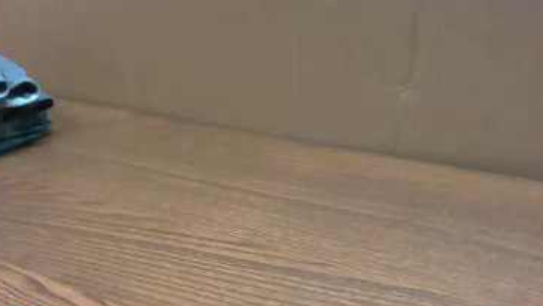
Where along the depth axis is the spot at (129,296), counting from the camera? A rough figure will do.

Roughly 0.38 m.

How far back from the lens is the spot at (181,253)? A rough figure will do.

Roughly 0.44 m.

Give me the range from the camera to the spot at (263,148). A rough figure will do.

Roughly 0.66 m.

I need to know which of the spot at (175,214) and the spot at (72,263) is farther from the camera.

The spot at (175,214).

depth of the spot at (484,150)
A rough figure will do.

Roughly 0.59 m.

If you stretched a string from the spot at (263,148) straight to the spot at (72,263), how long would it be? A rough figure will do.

Roughly 0.31 m.

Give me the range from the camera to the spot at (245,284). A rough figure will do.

Roughly 0.40 m.

